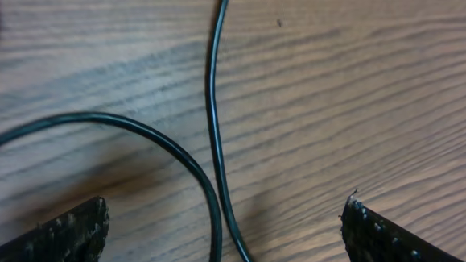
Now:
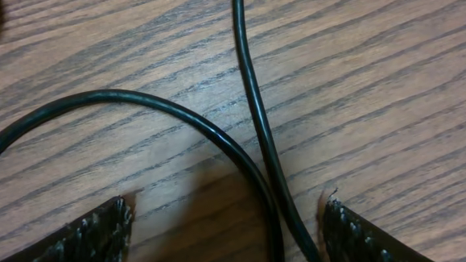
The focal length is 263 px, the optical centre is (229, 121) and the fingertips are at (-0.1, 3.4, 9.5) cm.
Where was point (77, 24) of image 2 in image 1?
[73, 48]
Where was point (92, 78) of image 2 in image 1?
[83, 98]
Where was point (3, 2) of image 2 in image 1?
out of view
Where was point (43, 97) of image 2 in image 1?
[35, 109]
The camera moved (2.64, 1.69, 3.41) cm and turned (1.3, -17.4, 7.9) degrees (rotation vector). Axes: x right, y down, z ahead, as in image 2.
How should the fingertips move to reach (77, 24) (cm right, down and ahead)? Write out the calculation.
In image 1: (73, 48)
Lens distortion: small
Without the rotation = (73, 48) rotated by (-1.3, 17.4, -7.9) degrees = (160, 77)
Disparity in x = 160 − 77 = 83 px
Pixels from centre = 160 − 229 = -69 px
Depth = (focal length × move right − pixels from centre × move ahead) / disparity = (263 × 2.64 − (-69) × 3.41) / 83 = (694.32 − (-235.29)) / 83 = 929.61 / 83 = 11.2 cm
Right of the camera = (x − centre x) × depth / focal length = (77 − 229) × 11.2 / 263 = -6.5 cm
Down from the camera = (y − centre y) × depth / focal length = (24 − 121) × 11.2 / 263 = -4.1 cm
Offset = (right, down, depth) − fingertips = (-6.5, -4.1, 11.2) − (-0.1, 3.4, 9.5) = (-6.4, -7.5, 1.7) cm
If I closed now, would that point be between the fingertips? no
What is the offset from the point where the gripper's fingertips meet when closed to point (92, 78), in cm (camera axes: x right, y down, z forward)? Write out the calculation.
In image 1: (83, 98)
Lens distortion: small
Without the rotation = (83, 98) rotated by (-1.3, 17.4, -7.9) degrees = (174, 119)
Disparity in x = 174 − 92 = 82 px
Pixels from centre = 174 − 229 = -55 px
Depth = (focal length × move right − pixels from centre × move ahead) / disparity = (263 × 2.64 − (-55) × 3.41) / 82 = (694.32 − (-187.55)) / 82 = 881.87 / 82 = 10.8 cm
Right of the camera = (x − centre x) × depth / focal length = (92 − 229) × 10.8 / 263 = -5.6 cm
Down from the camera = (y − centre y) × depth / focal length = (78 − 121) × 10.8 / 263 = -1.8 cm
Offset = (right, down, depth) − fingertips = (-5.6, -1.8, 10.8) − (-0.1, 3.4, 9.5) = (-5.5, -5.2, 1.3) cm
If I closed now, would that point be between the fingertips? no
